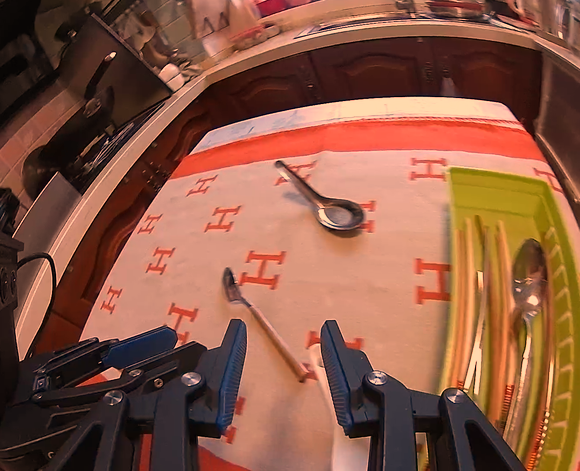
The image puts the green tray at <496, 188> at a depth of 231 mm.
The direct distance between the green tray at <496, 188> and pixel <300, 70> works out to 882 mm.
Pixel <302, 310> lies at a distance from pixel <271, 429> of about 125 mm.
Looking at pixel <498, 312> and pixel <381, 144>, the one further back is pixel <381, 144>.
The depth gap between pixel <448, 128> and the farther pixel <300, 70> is 494 mm.
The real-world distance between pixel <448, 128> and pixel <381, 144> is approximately 135 mm.
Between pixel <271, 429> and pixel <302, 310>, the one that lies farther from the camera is pixel <302, 310>.
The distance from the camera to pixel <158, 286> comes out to 376 mm.
